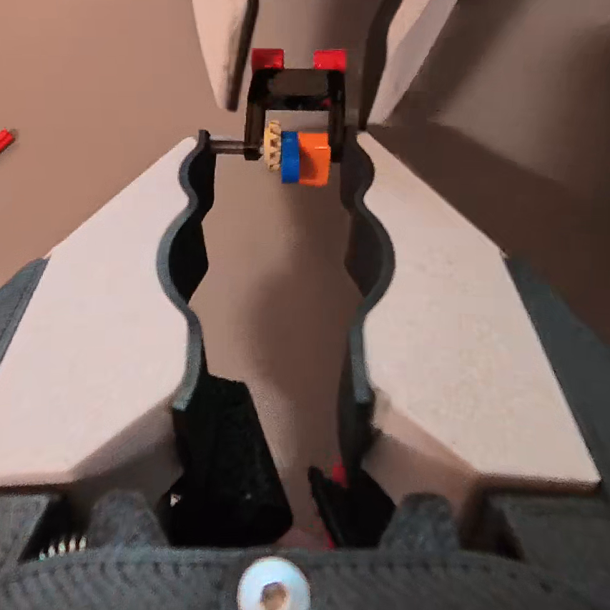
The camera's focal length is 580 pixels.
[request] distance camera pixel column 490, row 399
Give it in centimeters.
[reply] 7.5 cm
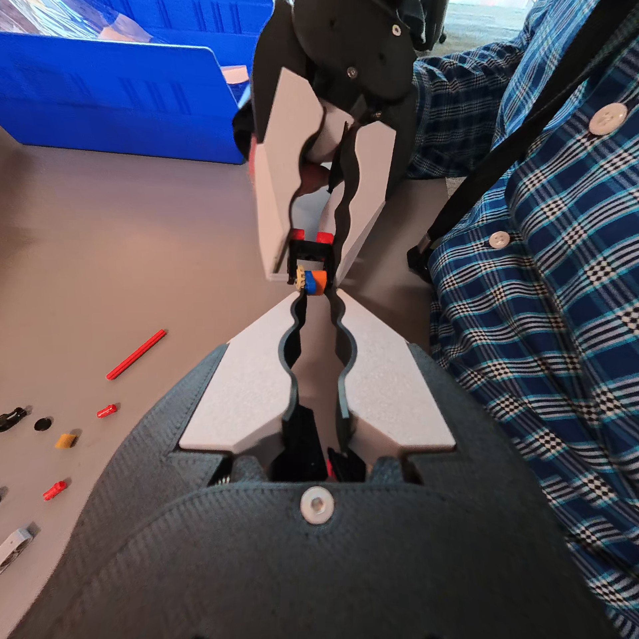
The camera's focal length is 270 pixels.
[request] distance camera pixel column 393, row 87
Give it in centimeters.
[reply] 15.0 cm
